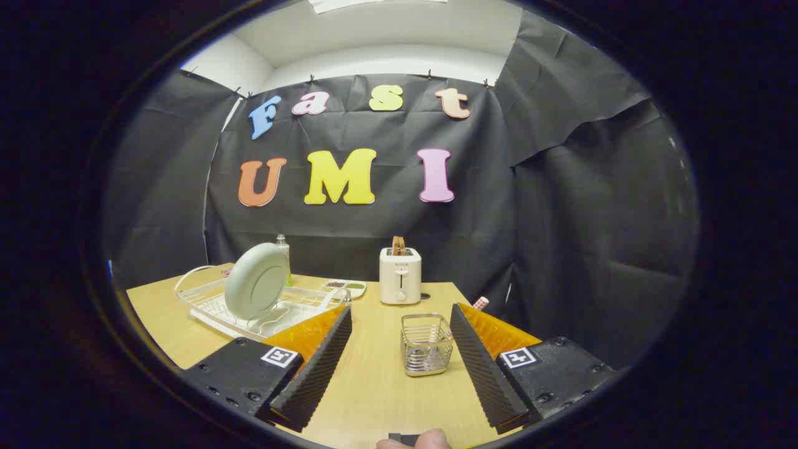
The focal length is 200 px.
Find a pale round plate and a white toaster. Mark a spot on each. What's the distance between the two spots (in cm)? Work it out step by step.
Pale round plate: pixel (256, 281), depth ≈ 27.2 cm
White toaster: pixel (400, 274), depth ≈ 54.8 cm
Gap across the image ≈ 25.4 cm
Depth gap = 54.8 - 27.2 = 27.6 cm
Straight-line distance = sqrt(gap across the image^2 + depth gap^2) = sqrt(25.4^2 + 27.6^2) = 37.5 cm
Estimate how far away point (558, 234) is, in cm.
60.9
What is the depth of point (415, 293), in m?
0.56
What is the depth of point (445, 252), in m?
0.95
